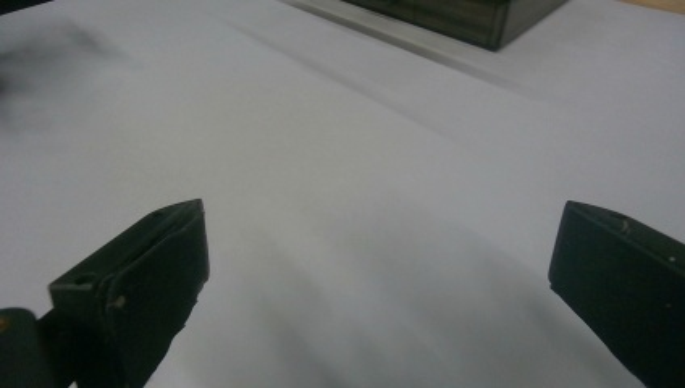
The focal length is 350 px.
I want to know how far the point at (629,52) is from the camera. -> 10.2 inches
Distance of the point at (189,257) from camera < 5 inches? -> Yes
Give me the depth of the point at (256,107). -> 9.9 inches
Tell me which of the point at (88,316) and the point at (546,286) sits nearer to the lens. -> The point at (88,316)
Please compare the point at (527,269) and the point at (430,131) and say which is nearer to the camera. -> The point at (527,269)
how far away is the point at (256,107) from the point at (88,316) -> 8.4 inches
